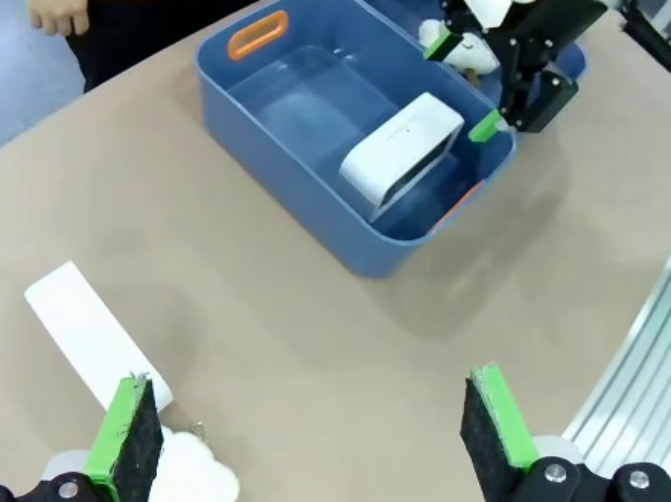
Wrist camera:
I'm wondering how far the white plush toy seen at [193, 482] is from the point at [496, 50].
41.7 centimetres
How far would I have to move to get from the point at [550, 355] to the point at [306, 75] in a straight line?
40.0 centimetres
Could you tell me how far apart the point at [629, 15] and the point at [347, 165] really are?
27.1 centimetres
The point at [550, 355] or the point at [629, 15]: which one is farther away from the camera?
The point at [550, 355]
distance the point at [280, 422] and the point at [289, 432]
1.2 centimetres
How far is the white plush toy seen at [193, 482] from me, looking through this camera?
37.6 centimetres
